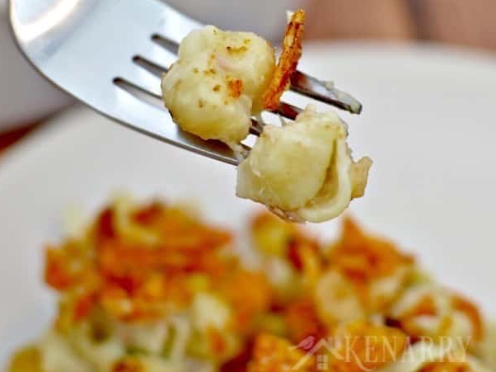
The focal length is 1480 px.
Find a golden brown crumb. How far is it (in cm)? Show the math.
Pixel: (286, 61)
Endpoints: (269, 110), (302, 9)
Size in pixels = sqrt((302 - 269)^2 + (110 - 9)^2) = 106 px
True size ≈ 1.8 cm
Distance from the camera = focal length * true size / size in pixels = 1480 * 1.8 / 106 = 25.1 cm
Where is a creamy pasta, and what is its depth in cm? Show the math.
Pixel: (303, 169)
Endpoints: (237, 176), (371, 162)
Size in pixels = sqrt((371 - 237)^2 + (176 - 162)^2) = 135 px
True size ≈ 2.2 cm
Distance from the camera = focal length * true size / size in pixels = 1480 * 2.2 / 135 = 24.1 cm
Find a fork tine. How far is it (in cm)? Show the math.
Pixel: (165, 127)
Endpoints: (115, 94), (237, 163)
Size in pixels = sqrt((237 - 115)^2 + (163 - 94)^2) = 140 px
True size ≈ 2.6 cm
Distance from the camera = focal length * true size / size in pixels = 1480 * 2.6 / 140 = 27.5 cm
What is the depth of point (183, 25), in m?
0.287
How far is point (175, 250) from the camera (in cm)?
33.5
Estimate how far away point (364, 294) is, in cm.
30.6
